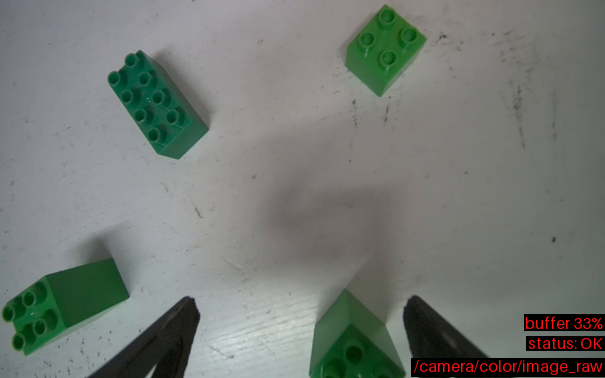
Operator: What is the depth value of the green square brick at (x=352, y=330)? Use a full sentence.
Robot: From the look of it, the green square brick at (x=352, y=330) is 9.8 cm from the camera.
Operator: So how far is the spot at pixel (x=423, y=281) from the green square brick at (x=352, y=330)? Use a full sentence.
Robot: The spot at pixel (x=423, y=281) and the green square brick at (x=352, y=330) sit about 6.1 cm from each other.
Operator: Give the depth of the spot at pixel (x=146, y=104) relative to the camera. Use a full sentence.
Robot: The spot at pixel (x=146, y=104) has a depth from the camera of 14.3 cm.
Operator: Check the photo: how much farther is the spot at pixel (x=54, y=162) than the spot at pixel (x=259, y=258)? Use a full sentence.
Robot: Depth-wise, the spot at pixel (x=54, y=162) exceeds the spot at pixel (x=259, y=258) by 2.6 cm.
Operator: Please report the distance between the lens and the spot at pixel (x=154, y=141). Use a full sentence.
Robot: The picture puts the spot at pixel (x=154, y=141) at a depth of 13.5 cm.
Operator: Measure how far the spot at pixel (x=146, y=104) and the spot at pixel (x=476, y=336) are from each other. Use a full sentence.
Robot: In the real scene, the spot at pixel (x=146, y=104) and the spot at pixel (x=476, y=336) are separated by 24.7 cm, point to point.
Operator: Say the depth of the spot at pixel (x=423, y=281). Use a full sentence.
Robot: In camera coordinates, the spot at pixel (x=423, y=281) has a depth of 13.0 cm.
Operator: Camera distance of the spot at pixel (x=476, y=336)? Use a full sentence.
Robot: In camera coordinates, the spot at pixel (x=476, y=336) has a depth of 12.5 cm.
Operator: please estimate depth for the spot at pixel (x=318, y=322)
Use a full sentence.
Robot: The z-distance from the camera to the spot at pixel (x=318, y=322) is 13.7 cm.
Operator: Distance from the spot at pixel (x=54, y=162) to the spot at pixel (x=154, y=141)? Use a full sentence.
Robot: The spot at pixel (x=54, y=162) lies at a distance from the spot at pixel (x=154, y=141) of about 11.3 cm.
